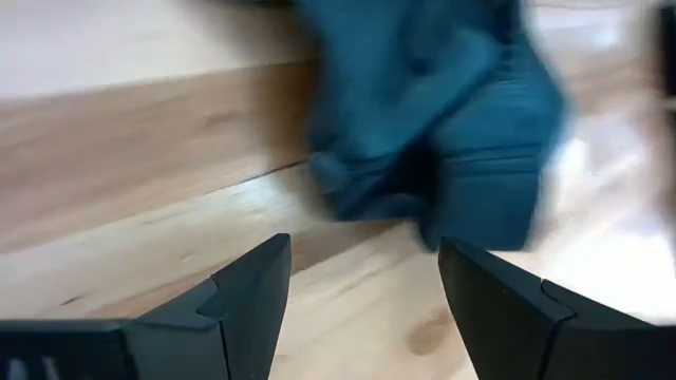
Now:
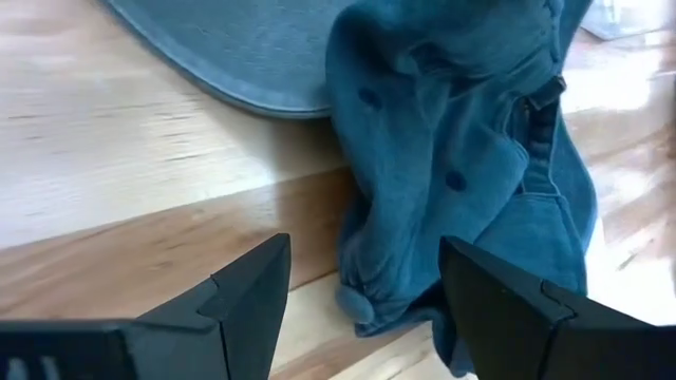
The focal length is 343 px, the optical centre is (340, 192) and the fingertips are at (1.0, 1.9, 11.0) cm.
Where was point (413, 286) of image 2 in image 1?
[382, 144]
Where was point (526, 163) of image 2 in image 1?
[493, 46]
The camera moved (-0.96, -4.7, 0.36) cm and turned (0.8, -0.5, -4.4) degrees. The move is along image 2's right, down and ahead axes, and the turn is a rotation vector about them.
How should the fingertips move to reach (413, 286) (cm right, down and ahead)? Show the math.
Match in image 1: (382, 144)
Lens distortion: small
Without the rotation = (382, 144) rotated by (-0.8, 0.5, 4.4) degrees = (388, 152)
Shift in y = 152 - 286 = -134 px
Pixels from centre = 152 - 192 = -40 px
Depth = (focal length · move down - pixels from centre · move ahead) / shift = (343 · (-4.7) - (-40) · 0.36) / (-134) = (-1612.1 - (-14.4)) / (-134) = -1597.7 / (-134) = 11.9 cm
Right of the camera = (x - centre x) · depth / focal length = (413 - 340) · 11.9 / 343 = 2.5 cm
Down from the camera = (y - centre y) · depth / focal length = (286 - 192) · 11.9 / 343 = 3.3 cm
Offset = (right, down, depth) - fingertips = (2.5, 3.3, 11.9) - (1.0, 1.9, 11.0) = (1.5, 1.4, 0.9) cm
Between the fingers? maybe
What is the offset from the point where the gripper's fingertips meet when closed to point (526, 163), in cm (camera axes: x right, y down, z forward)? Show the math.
Match in image 1: (493, 46)
Lens distortion: small
Without the rotation = (493, 46) rotated by (-0.8, 0.5, 4.4) degrees = (506, 63)
Shift in y = 63 - 163 = -100 px
Pixels from centre = 63 - 192 = -129 px
Depth = (focal length · move down - pixels from centre · move ahead) / shift = (343 · (-4.7) - (-129) · 0.36) / (-100) = (-1612.1 - (-46.44)) / (-100) = -1565.66 / (-100) = 15.7 cm
Right of the camera = (x - centre x) · depth / focal length = (526 - 340) · 15.7 / 343 = 8.5 cm
Down from the camera = (y - centre y) · depth / focal length = (163 - 192) · 15.7 / 343 = -1.3 cm
Offset = (right, down, depth) - fingertips = (8.5, -1.3, 15.7) - (1.0, 1.9, 11.0) = (7.5, -3.2, 4.7) cm
Between the fingers? no
